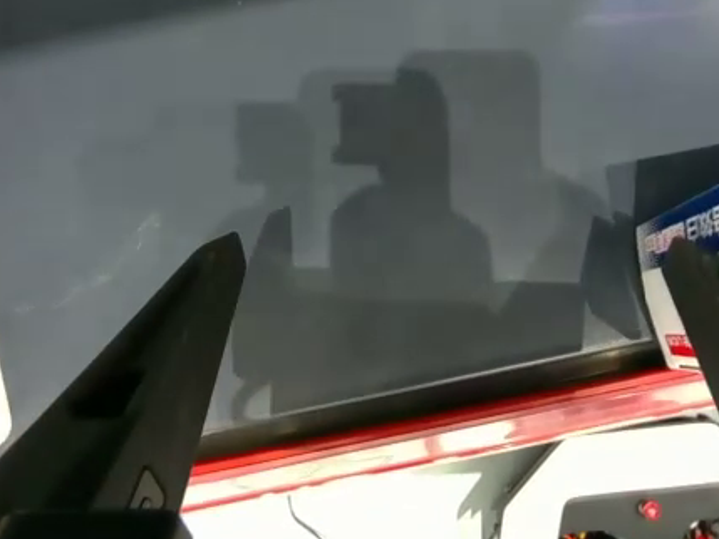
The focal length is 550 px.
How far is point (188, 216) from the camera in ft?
0.60

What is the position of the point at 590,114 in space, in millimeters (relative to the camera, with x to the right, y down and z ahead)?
(75, -50, 168)

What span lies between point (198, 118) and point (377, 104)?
0.195 ft

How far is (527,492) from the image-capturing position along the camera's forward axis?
2.484 feet

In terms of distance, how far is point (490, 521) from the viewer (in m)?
0.91

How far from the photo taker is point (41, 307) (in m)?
0.18

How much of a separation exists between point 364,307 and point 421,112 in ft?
0.21

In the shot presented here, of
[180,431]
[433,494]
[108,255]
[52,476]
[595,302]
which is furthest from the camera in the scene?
[433,494]

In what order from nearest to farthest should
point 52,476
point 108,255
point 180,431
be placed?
point 52,476 < point 180,431 < point 108,255

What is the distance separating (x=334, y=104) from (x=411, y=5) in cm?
4.3

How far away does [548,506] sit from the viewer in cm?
75.0

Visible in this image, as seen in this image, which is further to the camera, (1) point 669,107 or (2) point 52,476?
(1) point 669,107

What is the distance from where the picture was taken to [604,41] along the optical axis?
170 millimetres

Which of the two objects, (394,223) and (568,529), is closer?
(394,223)

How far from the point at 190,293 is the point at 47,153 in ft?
0.39

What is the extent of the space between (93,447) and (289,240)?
4.12 inches

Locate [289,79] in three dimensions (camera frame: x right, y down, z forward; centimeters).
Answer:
(-2.2, -6.3, 18.4)

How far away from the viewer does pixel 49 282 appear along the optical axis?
0.18m

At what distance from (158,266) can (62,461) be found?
11.1 centimetres

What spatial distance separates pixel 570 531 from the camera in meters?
0.75

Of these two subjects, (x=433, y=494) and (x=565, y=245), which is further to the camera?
(x=433, y=494)

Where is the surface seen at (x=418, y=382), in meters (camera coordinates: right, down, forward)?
(0.019, 0.034, 0.164)

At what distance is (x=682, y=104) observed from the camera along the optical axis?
0.532 ft
